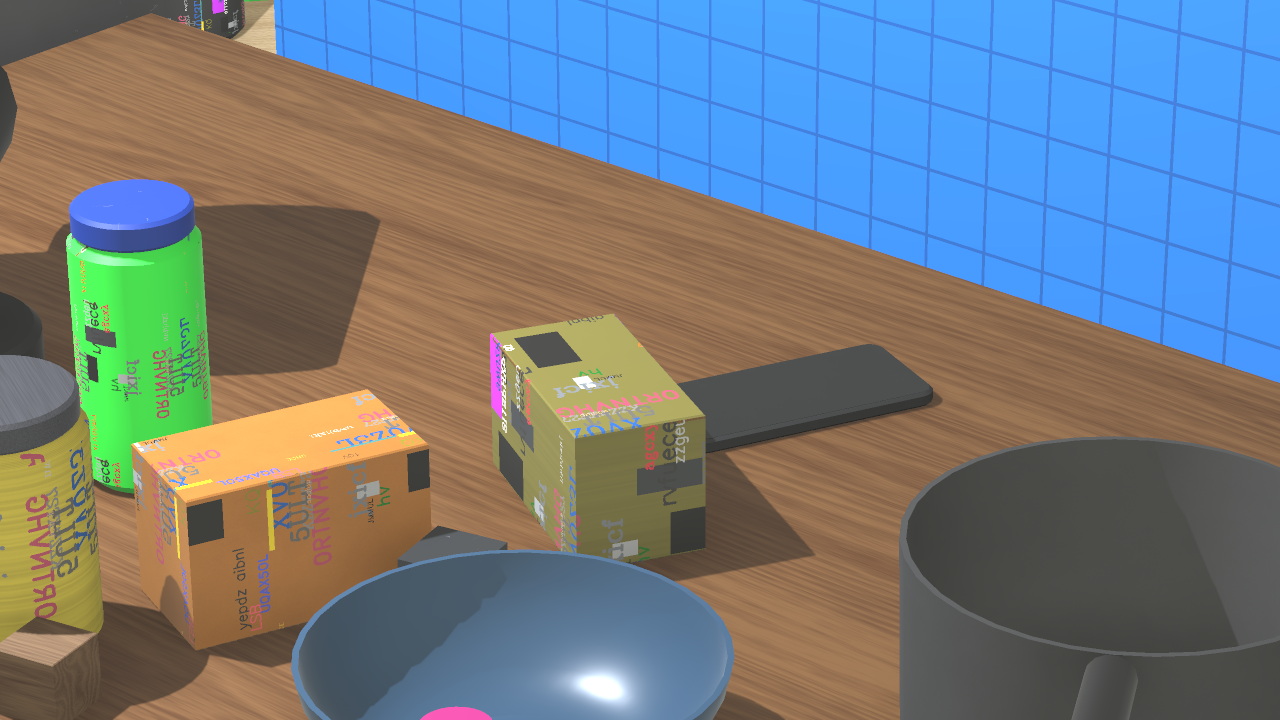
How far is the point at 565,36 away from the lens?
98.85 inches

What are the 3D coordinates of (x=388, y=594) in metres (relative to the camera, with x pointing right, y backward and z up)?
(-0.114, -1.743, -0.106)

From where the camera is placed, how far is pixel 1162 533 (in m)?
1.748

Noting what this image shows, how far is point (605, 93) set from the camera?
8.214 feet

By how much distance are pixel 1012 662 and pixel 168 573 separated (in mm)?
438

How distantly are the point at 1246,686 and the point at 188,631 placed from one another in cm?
51.2

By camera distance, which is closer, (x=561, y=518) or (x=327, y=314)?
(x=561, y=518)

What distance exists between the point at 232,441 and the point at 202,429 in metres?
0.020

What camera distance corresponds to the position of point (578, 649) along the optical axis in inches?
69.06

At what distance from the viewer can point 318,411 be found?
1846 millimetres

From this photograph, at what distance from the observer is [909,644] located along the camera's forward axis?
1.643 metres

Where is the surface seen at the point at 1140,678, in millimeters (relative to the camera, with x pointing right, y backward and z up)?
(203, -1561, -129)

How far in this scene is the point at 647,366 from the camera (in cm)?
190.1

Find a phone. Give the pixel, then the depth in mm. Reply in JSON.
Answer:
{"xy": [804, 395], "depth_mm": 2021}

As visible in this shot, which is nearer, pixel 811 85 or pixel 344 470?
pixel 344 470

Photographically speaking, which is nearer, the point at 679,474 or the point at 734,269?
the point at 679,474

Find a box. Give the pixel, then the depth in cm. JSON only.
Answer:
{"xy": [276, 513], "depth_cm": 178.9}

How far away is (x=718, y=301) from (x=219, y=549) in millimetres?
455

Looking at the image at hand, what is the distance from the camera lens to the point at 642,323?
212.4cm
